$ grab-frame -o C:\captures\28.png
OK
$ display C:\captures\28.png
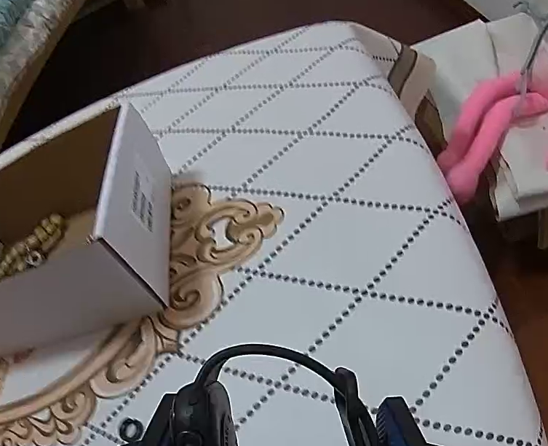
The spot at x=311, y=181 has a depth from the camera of twenty-eight centimetres.
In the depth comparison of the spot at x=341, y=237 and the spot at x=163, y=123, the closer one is the spot at x=341, y=237.
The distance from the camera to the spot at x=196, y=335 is twenty-three centimetres.
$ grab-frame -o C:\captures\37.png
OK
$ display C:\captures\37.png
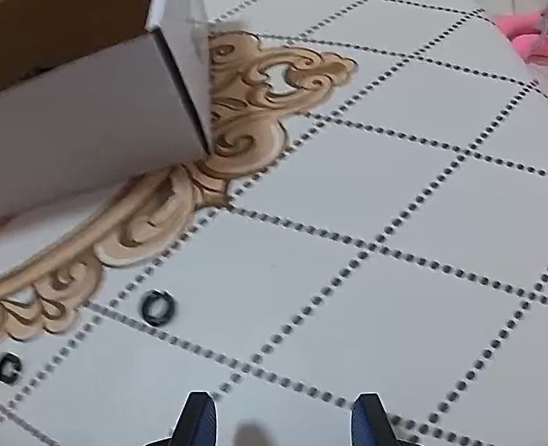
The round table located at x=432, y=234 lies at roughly sixteen centimetres from the camera.
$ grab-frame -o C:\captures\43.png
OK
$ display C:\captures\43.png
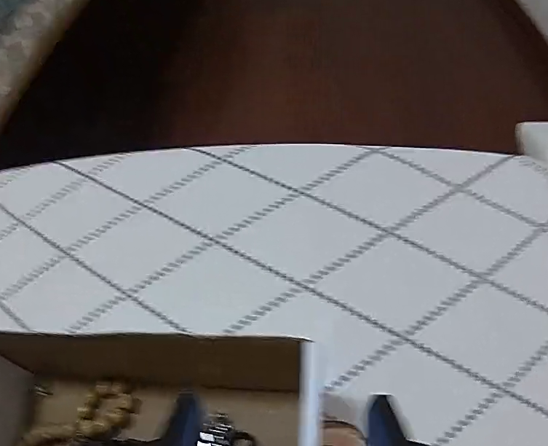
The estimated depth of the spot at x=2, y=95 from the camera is fifty-one centimetres.
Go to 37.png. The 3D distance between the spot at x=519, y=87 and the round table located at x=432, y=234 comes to ten centimetres.
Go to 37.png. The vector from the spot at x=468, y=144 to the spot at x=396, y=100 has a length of four centimetres.
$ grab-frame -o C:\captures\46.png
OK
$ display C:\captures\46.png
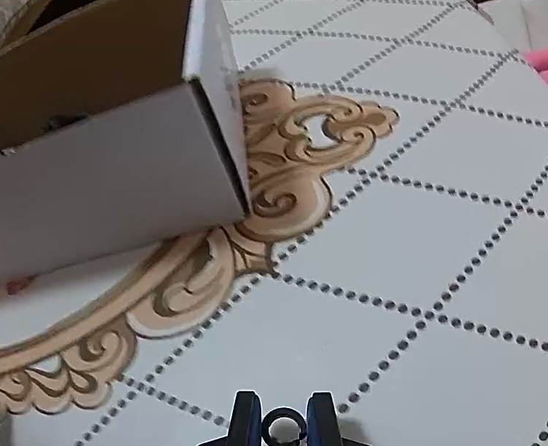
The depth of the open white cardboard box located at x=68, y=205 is sixteen centimetres.
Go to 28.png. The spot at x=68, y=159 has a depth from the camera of thirty centimetres.
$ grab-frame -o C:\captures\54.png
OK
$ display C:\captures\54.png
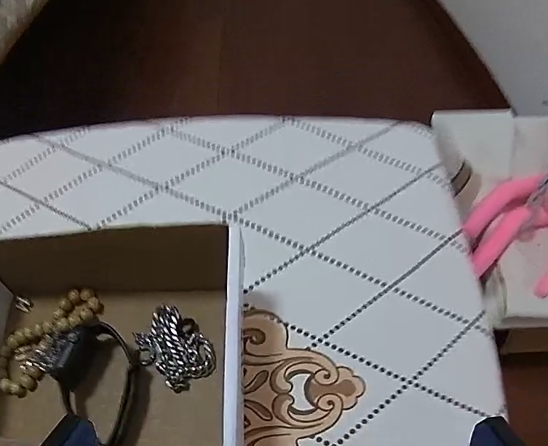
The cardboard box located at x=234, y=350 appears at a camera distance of twenty centimetres.
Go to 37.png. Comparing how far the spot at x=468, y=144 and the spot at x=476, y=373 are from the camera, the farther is the spot at x=468, y=144.
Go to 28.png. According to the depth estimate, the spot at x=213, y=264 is twenty-six centimetres from the camera.
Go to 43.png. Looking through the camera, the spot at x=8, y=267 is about twenty-eight centimetres away.
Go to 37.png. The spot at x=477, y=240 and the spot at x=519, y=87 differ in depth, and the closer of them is the spot at x=477, y=240.
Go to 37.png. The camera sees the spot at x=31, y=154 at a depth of seventeen centimetres.
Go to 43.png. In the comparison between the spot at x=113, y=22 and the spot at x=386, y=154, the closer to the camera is the spot at x=386, y=154.
